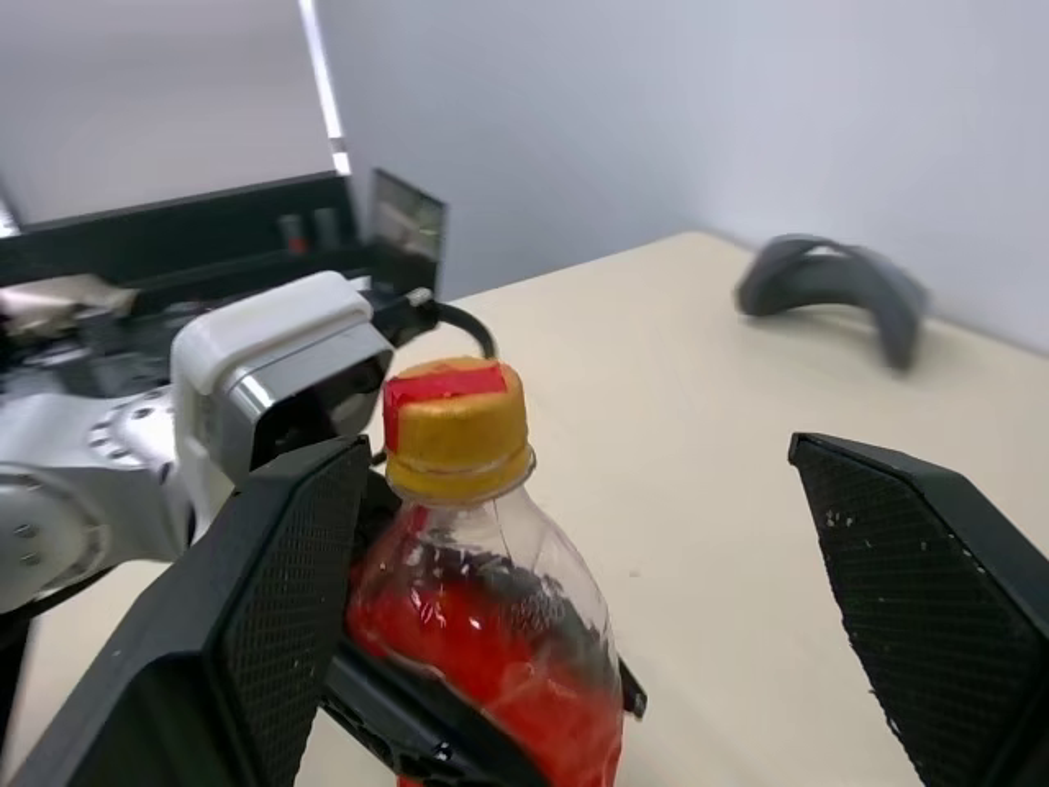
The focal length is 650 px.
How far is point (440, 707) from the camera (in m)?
0.125
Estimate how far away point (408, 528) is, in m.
0.134
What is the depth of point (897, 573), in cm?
7.6
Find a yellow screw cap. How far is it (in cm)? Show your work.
Pixel: (454, 427)
Edges: (453, 357), (464, 503)
Apparent size = sqrt((464 - 453)**2 + (503 - 357)**2) = 146 px
Physical size ~ 2.8 cm
Depth = focal length * physical size / apparent size = 650 * 2.8 / 146 = 12.5 cm
